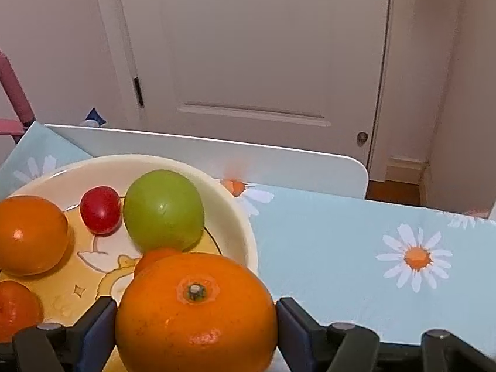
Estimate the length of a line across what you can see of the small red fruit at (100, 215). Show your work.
Real size ~ 3.4 cm
Opposite edges: (100, 186), (100, 235)
Size in the image = 235 - 186 = 49 px
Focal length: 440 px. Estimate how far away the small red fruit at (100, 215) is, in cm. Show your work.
Depth = focal length * real size / size in the image = 440 * 3.4 / 49 = 30.5 cm
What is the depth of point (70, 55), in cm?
112.6
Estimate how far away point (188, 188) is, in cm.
27.0
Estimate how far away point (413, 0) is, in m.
0.91
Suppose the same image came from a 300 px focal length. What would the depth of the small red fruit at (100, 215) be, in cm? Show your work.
Depth = focal length * real size / size in the image = 300 * 3.4 / 49 = 20.8 cm
